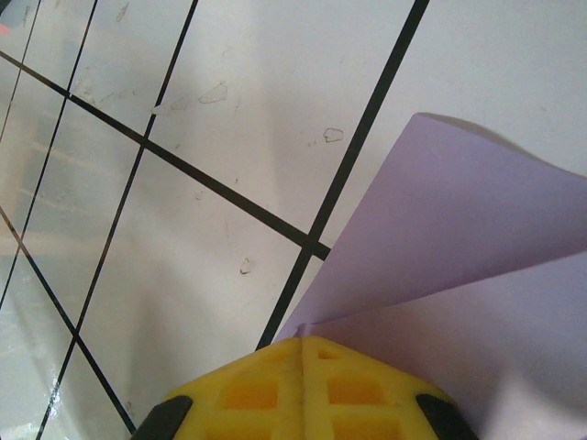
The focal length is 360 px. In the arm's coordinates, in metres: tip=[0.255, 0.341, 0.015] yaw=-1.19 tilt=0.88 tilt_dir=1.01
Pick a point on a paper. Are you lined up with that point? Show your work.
Paper: pixel (459, 266)
Where the gripper would land if lowered straight down: (312, 355)
Error right in the picture ≈ 0.040 m
Error up in the picture ≈ 0.022 m
Picture right, in the arm's axes = (cos(yaw), sin(yaw)) = (cos(-1.19), sin(-1.19)) = (0.372, -0.928)
Picture up, in the arm's axes = (-sin(yaw), cos(yaw)) = (0.928, 0.372)
Move = error right × picture right + error up × picture up = 0.040 × (0.372, -0.928) + 0.022 × (0.928, 0.372) = (0.035, -0.029) m
New position = tip + move = (0.255, 0.341) + (0.035, -0.029) = (0.290, 0.312) m
Length of the move = √(0.035² + (-0.029)²) = 0.045 m
Lined up (within 0.02 m)? 0.045 ≥ 0.02, so no
